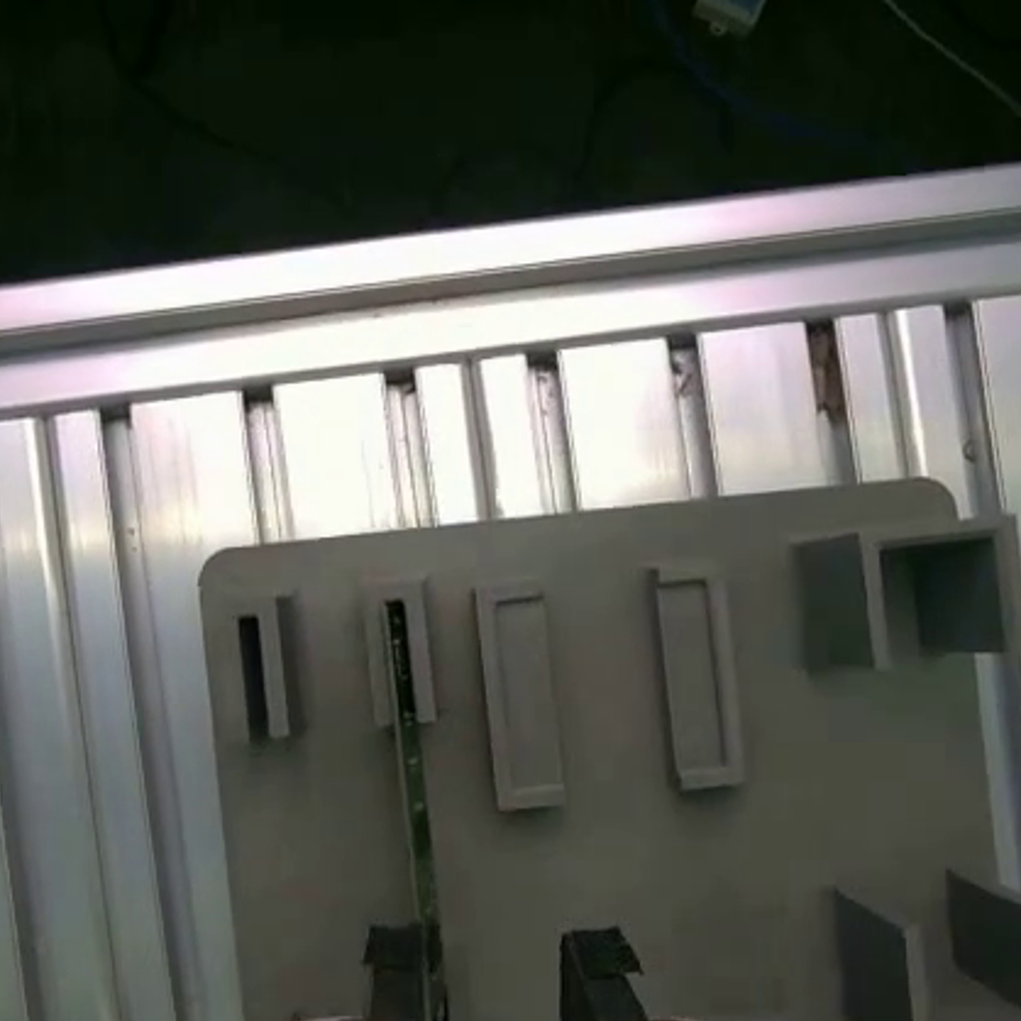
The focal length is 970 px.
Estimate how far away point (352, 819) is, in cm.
25.8
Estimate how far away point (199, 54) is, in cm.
109.9
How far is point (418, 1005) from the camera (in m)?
0.12
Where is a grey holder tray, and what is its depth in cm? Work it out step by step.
Location: (663, 758)
Edge pixels: (233, 876), (986, 796)
Apparent size = √((986 - 233)² + (876 - 796)²) = 757 px
Actual size ≈ 20.5 cm
Distance = focal length × actual size / apparent size = 970 × 20.5 / 757 = 26.3 cm
